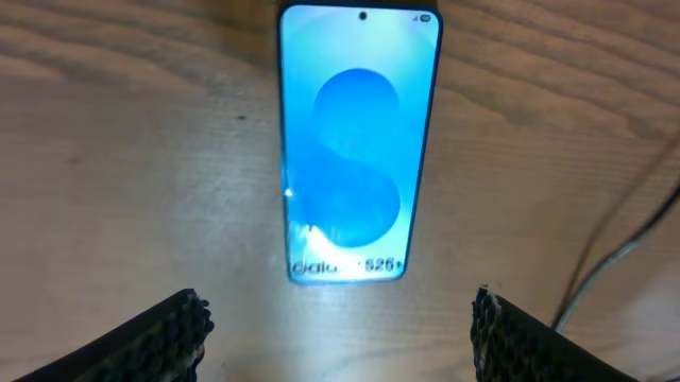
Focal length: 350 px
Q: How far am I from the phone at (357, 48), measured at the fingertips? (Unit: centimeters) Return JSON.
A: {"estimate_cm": 11.6}
